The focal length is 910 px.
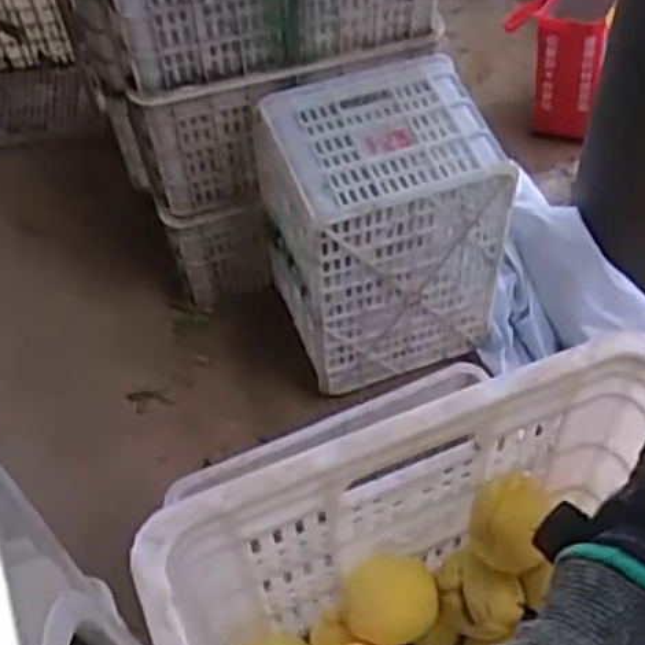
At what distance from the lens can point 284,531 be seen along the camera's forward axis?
596 mm

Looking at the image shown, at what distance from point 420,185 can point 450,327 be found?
41.1cm

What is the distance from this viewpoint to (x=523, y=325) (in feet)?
6.030

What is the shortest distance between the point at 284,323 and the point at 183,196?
419mm

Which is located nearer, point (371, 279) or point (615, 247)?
point (371, 279)

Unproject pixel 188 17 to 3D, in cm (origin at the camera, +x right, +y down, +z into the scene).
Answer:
(-20.2, -46.7, 142.0)

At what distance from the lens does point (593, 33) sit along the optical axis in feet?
6.732

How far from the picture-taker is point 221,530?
546mm

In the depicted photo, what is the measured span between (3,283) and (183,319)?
16.24 inches

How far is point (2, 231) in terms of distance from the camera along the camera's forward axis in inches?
84.17

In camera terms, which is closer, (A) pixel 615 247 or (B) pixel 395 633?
(B) pixel 395 633

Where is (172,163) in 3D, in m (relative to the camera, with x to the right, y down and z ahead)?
(-0.259, -0.276, 1.620)

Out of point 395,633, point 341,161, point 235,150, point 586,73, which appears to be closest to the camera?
point 395,633

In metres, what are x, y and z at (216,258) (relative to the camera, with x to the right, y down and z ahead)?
(-0.211, -0.128, 1.862)

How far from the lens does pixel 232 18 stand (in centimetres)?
145.4

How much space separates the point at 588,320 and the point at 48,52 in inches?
61.84

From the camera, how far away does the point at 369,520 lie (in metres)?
0.639

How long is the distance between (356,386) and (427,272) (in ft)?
1.048

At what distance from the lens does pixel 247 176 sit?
1.718 m

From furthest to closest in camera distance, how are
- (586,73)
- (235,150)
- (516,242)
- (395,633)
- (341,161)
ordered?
(586,73) → (516,242) → (235,150) → (341,161) → (395,633)

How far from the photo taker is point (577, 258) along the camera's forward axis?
1.815m

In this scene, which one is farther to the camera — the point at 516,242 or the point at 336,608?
the point at 516,242

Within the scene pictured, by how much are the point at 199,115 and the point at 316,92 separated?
20.2 centimetres
